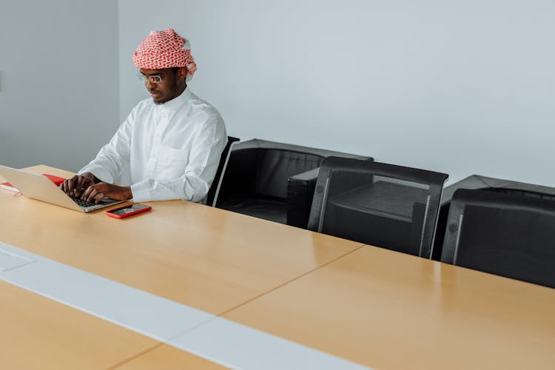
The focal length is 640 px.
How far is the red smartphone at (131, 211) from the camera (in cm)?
261.7
